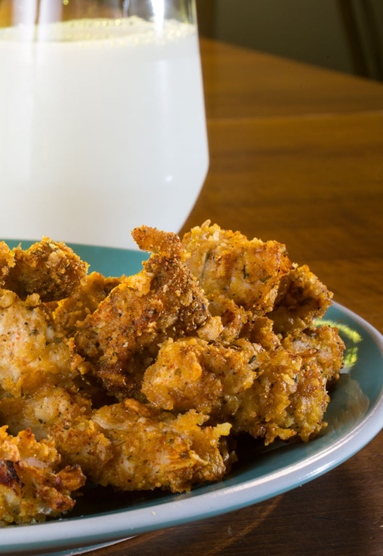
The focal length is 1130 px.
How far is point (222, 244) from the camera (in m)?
0.38
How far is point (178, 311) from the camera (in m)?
0.34
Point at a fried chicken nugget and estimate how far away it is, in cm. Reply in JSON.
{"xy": [143, 315], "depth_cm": 33.4}
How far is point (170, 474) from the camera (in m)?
0.31
